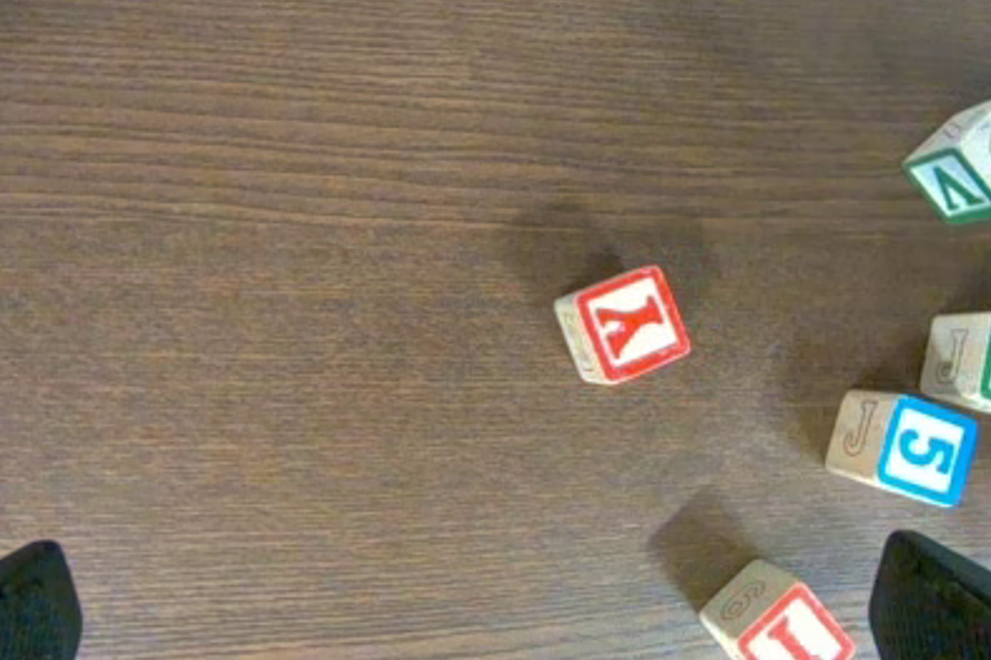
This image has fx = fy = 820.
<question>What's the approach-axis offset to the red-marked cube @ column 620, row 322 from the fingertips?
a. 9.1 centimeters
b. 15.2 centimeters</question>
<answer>b</answer>
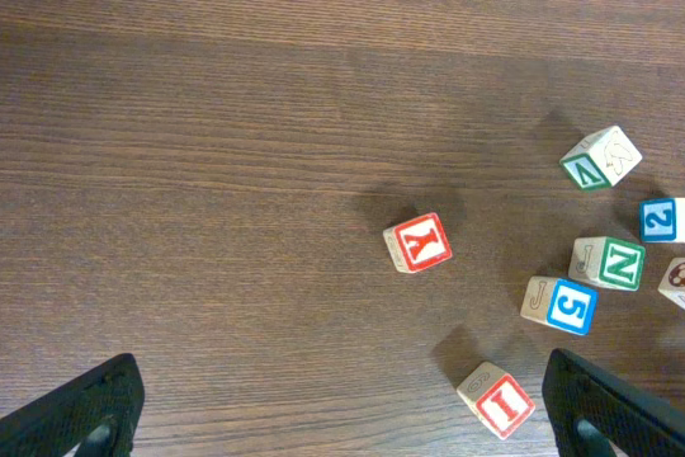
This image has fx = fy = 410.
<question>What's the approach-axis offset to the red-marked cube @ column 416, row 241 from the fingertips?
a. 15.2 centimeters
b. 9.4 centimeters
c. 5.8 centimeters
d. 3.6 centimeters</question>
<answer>a</answer>
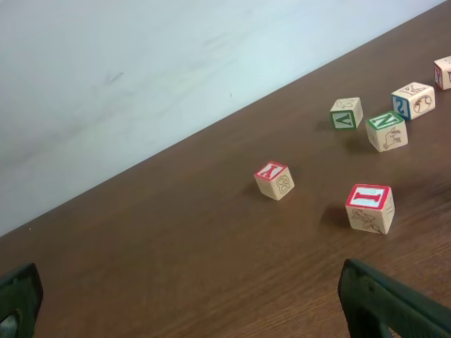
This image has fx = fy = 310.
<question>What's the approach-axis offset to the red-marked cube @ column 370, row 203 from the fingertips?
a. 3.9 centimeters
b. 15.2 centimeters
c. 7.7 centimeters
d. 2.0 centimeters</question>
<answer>b</answer>
